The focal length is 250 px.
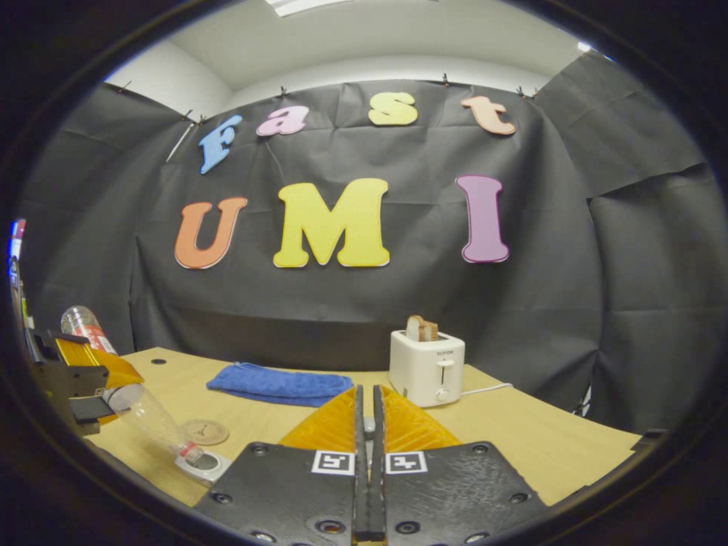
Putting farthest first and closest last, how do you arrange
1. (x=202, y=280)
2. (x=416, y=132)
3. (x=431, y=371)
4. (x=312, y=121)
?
(x=312, y=121) → (x=416, y=132) → (x=202, y=280) → (x=431, y=371)

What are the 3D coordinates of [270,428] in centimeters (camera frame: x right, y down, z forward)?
(-17.1, 31.2, 33.0)

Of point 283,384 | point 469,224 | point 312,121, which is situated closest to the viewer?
point 283,384

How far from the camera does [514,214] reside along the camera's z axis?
1.931 feet

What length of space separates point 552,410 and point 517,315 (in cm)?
33.4

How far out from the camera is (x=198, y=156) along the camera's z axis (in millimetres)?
831

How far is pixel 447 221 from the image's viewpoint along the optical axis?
2.093 feet

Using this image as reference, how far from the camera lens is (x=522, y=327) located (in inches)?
22.24

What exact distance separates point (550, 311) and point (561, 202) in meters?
0.373

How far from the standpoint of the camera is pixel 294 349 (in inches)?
25.71

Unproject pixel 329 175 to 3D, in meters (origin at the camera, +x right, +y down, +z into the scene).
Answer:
(-0.114, -0.361, 0.736)

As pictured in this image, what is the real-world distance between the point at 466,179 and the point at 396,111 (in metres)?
0.485

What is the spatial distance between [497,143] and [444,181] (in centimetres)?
29.0

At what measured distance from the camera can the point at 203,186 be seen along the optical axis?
2.567ft

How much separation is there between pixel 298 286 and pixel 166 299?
0.534 metres

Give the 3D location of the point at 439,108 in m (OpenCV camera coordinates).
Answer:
(0.299, -0.762, 0.747)

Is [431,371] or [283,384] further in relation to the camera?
[283,384]

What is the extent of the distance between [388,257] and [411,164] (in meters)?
0.366

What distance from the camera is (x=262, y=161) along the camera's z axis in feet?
2.583

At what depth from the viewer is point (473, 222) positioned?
24.09 inches

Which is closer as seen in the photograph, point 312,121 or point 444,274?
point 444,274

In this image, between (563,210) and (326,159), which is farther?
(326,159)

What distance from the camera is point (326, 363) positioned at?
0.655 metres
